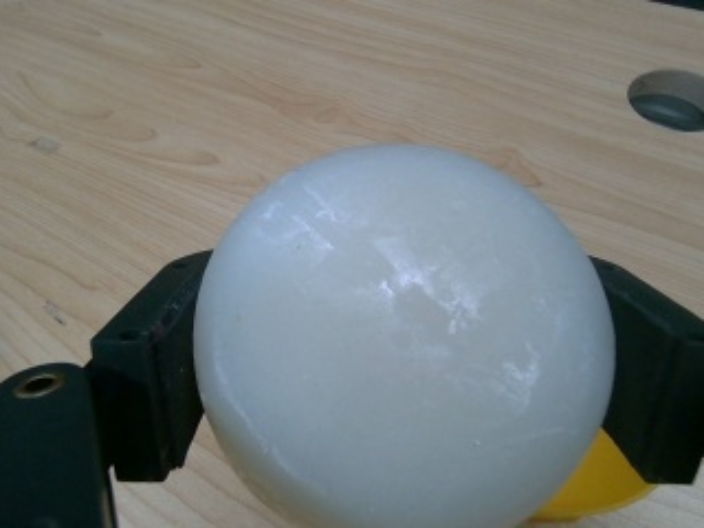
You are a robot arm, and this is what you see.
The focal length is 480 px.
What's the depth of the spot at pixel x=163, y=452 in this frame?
About 70 mm.
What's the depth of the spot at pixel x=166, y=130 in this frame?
About 289 mm.
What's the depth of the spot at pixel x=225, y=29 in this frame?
About 339 mm.
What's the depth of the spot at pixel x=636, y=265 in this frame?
About 214 mm.
